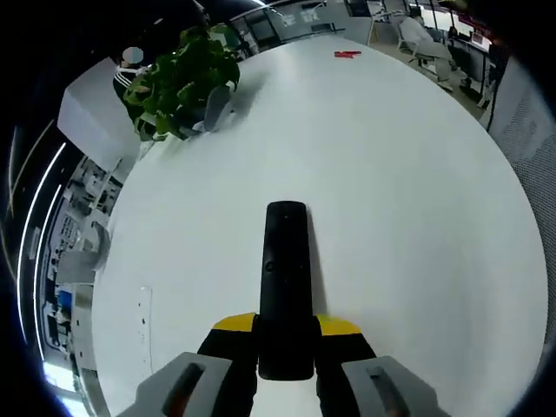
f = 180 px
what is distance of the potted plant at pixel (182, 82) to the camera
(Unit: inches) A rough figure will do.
11
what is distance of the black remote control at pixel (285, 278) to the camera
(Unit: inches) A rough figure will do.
5
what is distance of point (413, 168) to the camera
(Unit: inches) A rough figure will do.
6
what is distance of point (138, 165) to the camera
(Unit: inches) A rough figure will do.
23
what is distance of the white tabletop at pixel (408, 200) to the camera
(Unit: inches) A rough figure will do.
6
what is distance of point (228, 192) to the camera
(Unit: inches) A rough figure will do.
9
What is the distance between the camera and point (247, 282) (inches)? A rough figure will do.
7
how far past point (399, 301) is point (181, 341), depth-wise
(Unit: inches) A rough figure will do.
2
